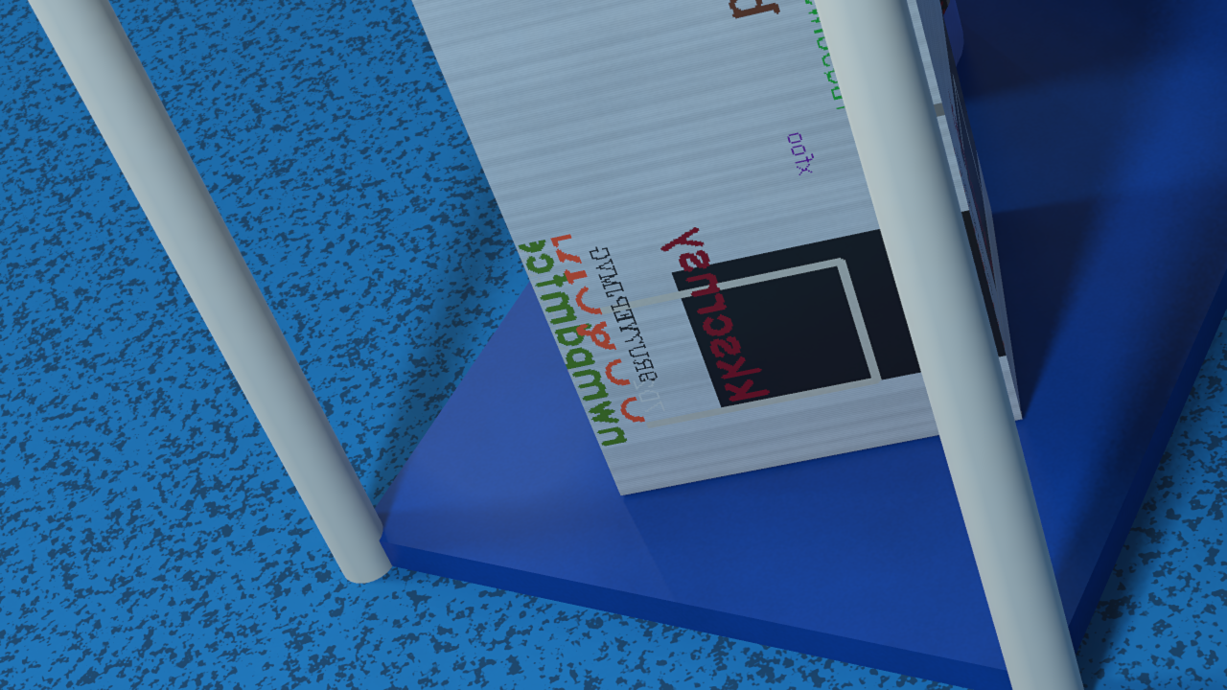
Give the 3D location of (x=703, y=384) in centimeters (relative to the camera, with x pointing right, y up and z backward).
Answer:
(1.7, -0.8, -46.7)

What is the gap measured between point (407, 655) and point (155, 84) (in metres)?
0.246

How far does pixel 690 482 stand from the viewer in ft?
1.598

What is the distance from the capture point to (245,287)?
455 mm

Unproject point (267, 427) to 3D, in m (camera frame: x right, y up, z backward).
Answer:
(-0.068, -0.016, -0.476)

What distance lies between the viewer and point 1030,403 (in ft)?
1.560

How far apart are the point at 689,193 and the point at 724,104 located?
0.021 m

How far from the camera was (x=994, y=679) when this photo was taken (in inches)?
17.07

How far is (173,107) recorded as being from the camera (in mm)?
662

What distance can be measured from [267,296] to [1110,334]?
21.1cm

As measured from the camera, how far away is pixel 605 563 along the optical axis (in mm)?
478

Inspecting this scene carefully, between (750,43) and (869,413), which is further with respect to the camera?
(869,413)

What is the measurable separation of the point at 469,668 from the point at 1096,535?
0.412 feet

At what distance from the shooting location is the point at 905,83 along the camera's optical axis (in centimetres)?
33.3

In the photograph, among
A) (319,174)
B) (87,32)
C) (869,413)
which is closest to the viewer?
(87,32)

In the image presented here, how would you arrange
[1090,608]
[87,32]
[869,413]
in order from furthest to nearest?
1. [869,413]
2. [1090,608]
3. [87,32]

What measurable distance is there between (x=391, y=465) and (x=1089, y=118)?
0.563 ft

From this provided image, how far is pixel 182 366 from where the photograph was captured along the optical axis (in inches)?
22.70

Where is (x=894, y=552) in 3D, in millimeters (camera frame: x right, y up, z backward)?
(53, -39, -458)

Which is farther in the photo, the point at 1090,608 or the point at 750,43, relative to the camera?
the point at 1090,608

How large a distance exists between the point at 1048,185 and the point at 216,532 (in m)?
0.196

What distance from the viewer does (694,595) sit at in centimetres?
46.4
